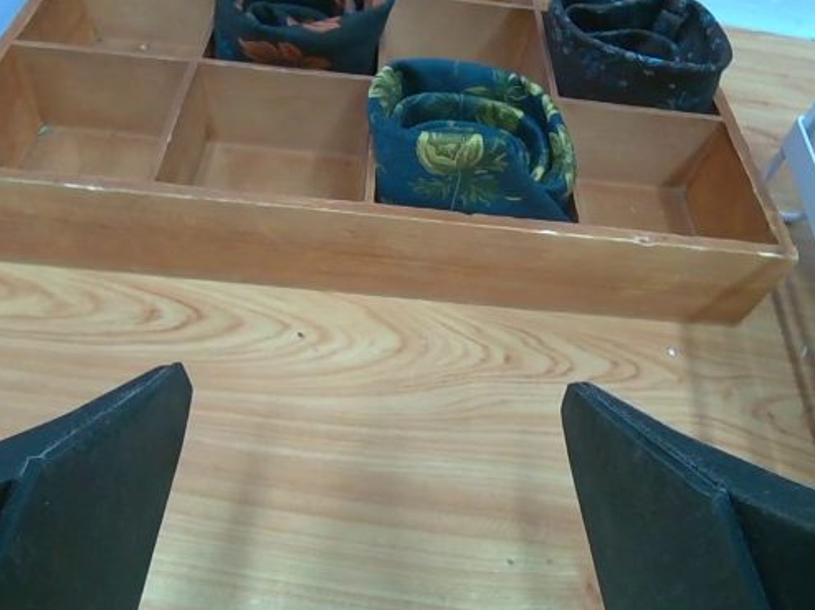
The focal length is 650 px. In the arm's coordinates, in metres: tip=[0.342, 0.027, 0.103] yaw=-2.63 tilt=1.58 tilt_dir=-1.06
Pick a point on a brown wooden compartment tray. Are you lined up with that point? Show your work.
Brown wooden compartment tray: at (106, 147)
Spot straight below the gripper: (353, 538)
Offset right in the picture ≈ -0.132 m
Offset up in the picture ≈ 0.182 m
Picture right, in the arm's axes = (cos(yaw), sin(yaw)) = (cos(-2.63), sin(-2.63)) = (-0.872, -0.490)
Picture up, in the arm's axes = (-sin(yaw), cos(yaw)) = (0.490, -0.872)
Move = offset right × picture right + offset up × picture up = -0.132 × (-0.872, -0.490) + 0.182 × (0.490, -0.872) = (0.204, -0.094) m
Goal = tip + move = (0.342, 0.027) + (0.204, -0.094) = (0.546, -0.067) m
Length of the move = √(0.204² + (-0.094)²) = 0.225 m
Lined up (within 0.02 m)? 0.225 ≥ 0.02, so no
